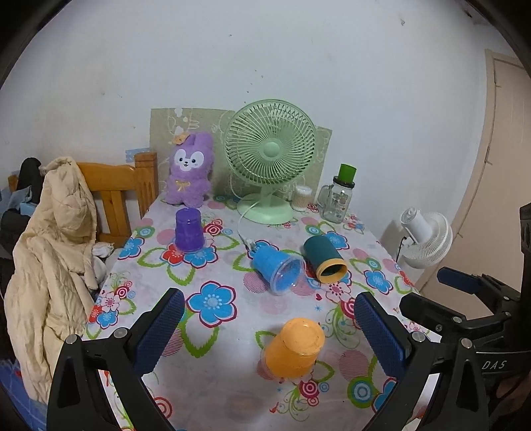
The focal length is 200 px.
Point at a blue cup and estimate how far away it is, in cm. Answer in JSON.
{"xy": [281, 268], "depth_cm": 33.3}
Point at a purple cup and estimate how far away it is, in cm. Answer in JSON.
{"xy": [189, 229], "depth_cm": 38.5}
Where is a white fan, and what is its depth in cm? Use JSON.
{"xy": [430, 229], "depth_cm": 69.1}
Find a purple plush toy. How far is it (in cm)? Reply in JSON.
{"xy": [190, 159], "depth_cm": 52.6}
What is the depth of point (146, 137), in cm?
52.3
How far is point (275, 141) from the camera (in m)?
0.409
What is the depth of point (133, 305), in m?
0.273
